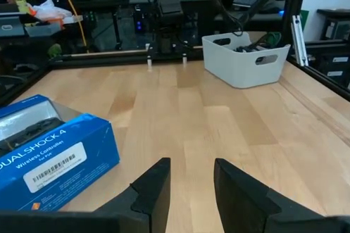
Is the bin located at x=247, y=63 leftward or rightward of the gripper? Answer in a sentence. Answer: Horizontally, the bin located at x=247, y=63 is offset from the gripper to the right.
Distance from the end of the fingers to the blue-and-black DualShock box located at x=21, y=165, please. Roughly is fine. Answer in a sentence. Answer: The distance separating the blue-and-black DualShock box located at x=21, y=165 from the fingertips is 20 centimetres.
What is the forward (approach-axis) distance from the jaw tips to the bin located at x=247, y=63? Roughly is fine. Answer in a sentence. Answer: Looking down the gripper's axis, the fingertips are behind the bin located at x=247, y=63 by 39 centimetres.
